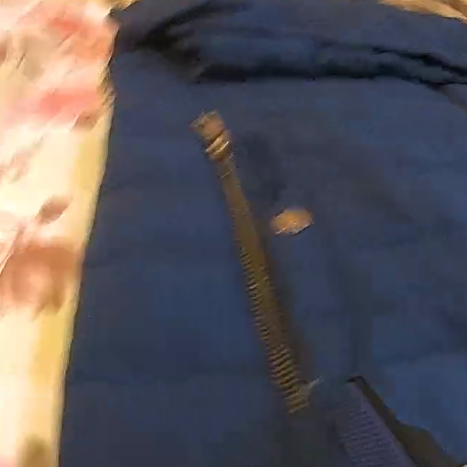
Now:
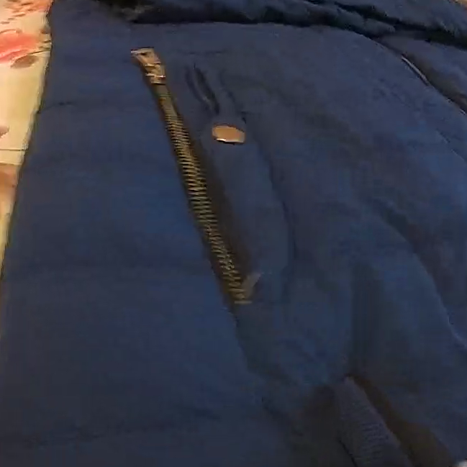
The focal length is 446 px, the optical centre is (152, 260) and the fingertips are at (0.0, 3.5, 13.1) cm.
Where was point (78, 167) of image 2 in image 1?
[140, 255]
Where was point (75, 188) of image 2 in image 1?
[137, 280]
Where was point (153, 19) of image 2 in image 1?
[214, 76]
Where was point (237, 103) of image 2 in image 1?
[298, 181]
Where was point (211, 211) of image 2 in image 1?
[270, 311]
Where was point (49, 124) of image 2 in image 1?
[111, 204]
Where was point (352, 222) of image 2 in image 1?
[408, 318]
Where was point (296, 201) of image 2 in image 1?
[354, 295]
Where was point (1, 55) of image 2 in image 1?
[62, 113]
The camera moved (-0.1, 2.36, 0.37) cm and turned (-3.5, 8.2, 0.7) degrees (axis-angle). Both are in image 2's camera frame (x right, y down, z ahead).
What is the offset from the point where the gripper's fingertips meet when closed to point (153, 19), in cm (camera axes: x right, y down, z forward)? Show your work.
Same point in image 1: (214, 76)
Lens distortion: too large to triangulate
Depth ≈ 27.9 cm
Right of the camera ≈ 0.1 cm
Down from the camera ≈ -16.9 cm
Offset = (right, down, depth) − fingertips = (0.1, -16.9, 27.9) − (0.0, 3.5, 13.1) = (0.1, -20.4, 14.8) cm
Would closing now pinch that exact spot? no
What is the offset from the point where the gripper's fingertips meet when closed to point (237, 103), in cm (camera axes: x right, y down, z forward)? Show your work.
Same point in image 1: (298, 181)
Lens distortion: too large to triangulate
Depth ≈ 19.5 cm
Right of the camera ≈ 4.0 cm
Down from the camera ≈ -7.3 cm
Offset = (right, down, depth) − fingertips = (4.0, -7.3, 19.5) − (0.0, 3.5, 13.1) = (4.0, -10.8, 6.4) cm
Would closing now pinch that exact spot? no
